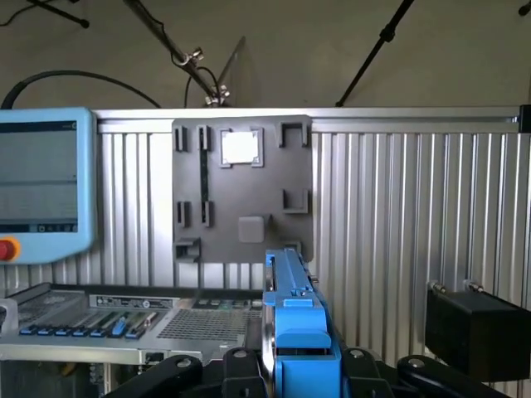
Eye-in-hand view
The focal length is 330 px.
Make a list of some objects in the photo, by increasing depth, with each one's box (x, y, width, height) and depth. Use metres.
1. black box: [426, 289, 105, 93]; 0.381 m
2. light blue tablet: [0, 108, 96, 157]; 0.474 m

